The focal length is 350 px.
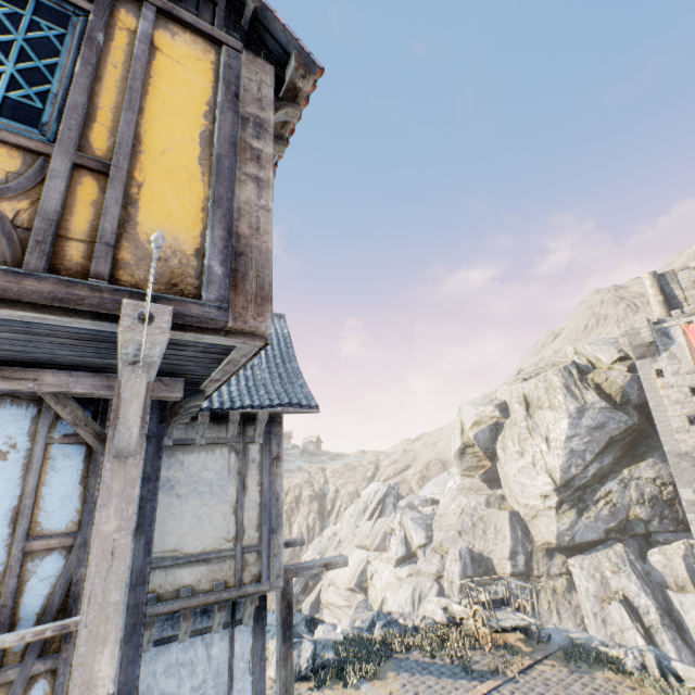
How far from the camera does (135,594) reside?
324 cm

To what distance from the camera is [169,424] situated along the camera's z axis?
12.8 ft

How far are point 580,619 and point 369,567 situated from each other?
1836cm

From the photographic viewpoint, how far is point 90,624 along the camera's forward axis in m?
2.36

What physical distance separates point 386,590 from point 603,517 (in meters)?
19.5

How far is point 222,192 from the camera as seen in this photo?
2832 mm

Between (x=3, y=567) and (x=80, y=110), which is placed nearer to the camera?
(x=80, y=110)

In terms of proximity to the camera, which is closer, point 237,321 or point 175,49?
point 237,321

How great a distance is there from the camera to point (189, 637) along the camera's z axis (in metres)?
5.64

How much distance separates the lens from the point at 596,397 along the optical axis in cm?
2780

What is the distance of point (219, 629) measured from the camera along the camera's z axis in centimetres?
580

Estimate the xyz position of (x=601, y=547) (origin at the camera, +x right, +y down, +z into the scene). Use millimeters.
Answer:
(18573, 14675, 25453)

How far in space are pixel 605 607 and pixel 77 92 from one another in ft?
111

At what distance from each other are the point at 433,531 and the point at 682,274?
103ft

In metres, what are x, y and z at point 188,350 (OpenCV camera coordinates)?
(-1.35, 0.02, 2.96)

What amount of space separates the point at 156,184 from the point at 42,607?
3627 mm

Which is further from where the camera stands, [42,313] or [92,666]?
[92,666]

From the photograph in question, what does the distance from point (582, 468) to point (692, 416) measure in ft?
25.3

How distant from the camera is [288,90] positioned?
12.6 feet

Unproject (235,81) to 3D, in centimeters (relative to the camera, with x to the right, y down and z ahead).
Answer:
(-106, -250, 327)

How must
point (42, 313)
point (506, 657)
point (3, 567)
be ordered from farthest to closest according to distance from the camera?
point (506, 657) → point (3, 567) → point (42, 313)

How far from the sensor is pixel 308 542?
45906 millimetres

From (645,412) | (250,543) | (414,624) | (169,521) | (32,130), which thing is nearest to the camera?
(32,130)
